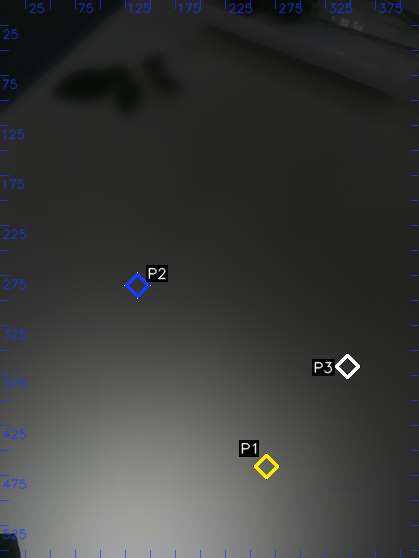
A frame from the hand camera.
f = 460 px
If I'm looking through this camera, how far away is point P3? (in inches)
Its depth is about 16.4 in.
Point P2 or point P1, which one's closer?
I'd say point P1.
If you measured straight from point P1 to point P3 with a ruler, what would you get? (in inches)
Roughly 4.7 in in a straight line.
